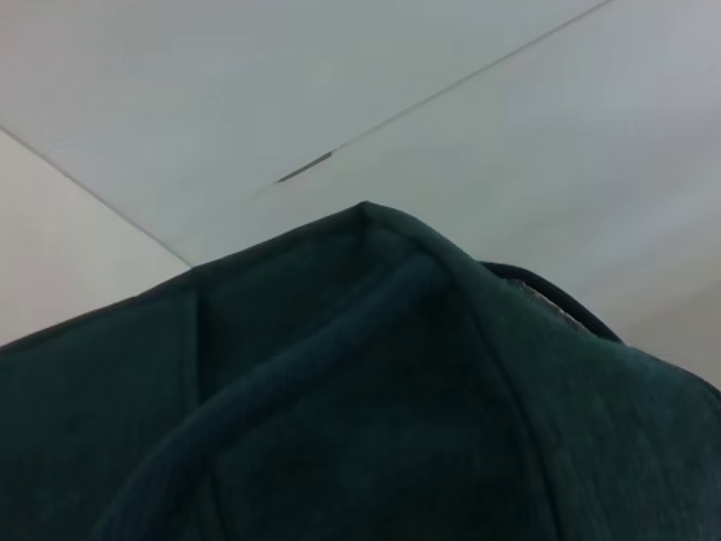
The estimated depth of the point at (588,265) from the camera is 1199mm.
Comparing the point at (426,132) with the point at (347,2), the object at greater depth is the point at (426,132).
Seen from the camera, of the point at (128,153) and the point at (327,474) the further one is the point at (128,153).
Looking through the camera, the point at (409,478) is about 238mm away.
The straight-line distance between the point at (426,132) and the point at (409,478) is 506mm.
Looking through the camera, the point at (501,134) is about 770mm away.
